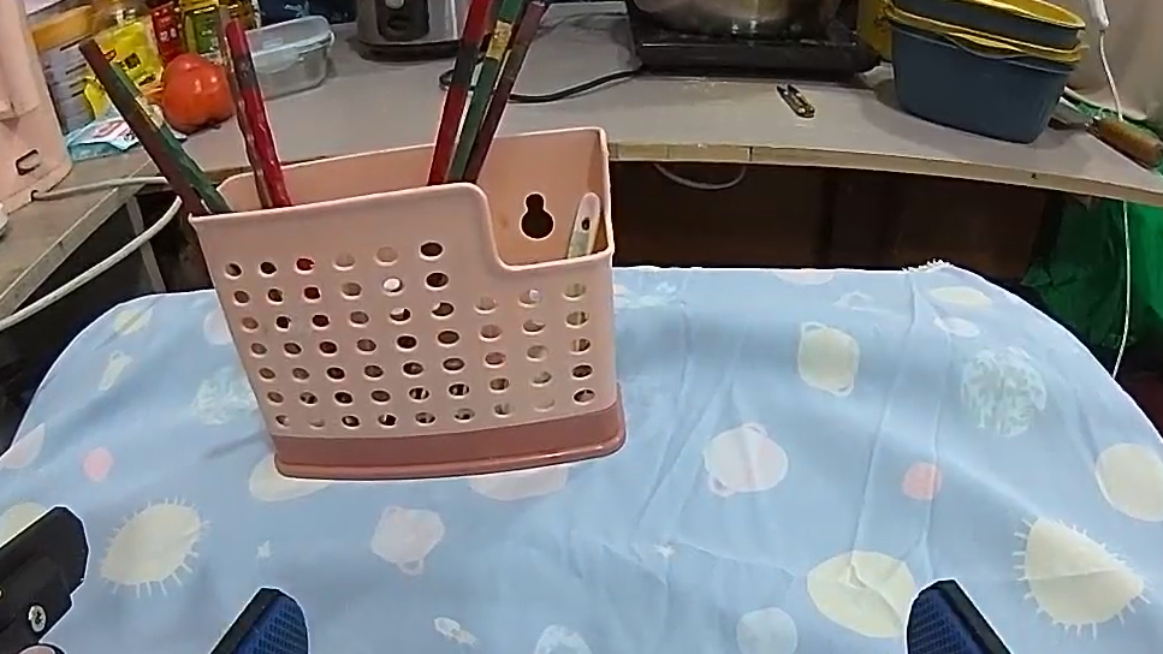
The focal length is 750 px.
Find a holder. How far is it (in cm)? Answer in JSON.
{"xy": [413, 333], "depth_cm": 31.7}
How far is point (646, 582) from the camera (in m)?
0.300
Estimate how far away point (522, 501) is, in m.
0.340
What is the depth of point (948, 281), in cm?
50.7
